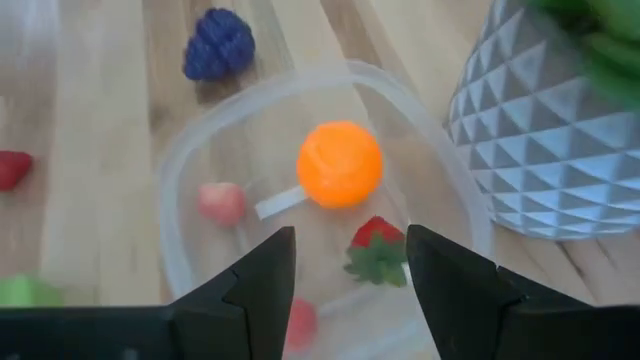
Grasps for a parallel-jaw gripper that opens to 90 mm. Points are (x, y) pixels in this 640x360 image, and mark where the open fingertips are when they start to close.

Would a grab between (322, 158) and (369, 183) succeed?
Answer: No

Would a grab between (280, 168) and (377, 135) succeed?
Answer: Yes

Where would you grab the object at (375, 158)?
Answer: [[283, 183], [396, 169]]

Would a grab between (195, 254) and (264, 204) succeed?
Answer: No

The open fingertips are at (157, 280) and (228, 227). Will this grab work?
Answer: Yes

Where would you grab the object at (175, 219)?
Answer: [[160, 268], [219, 222]]

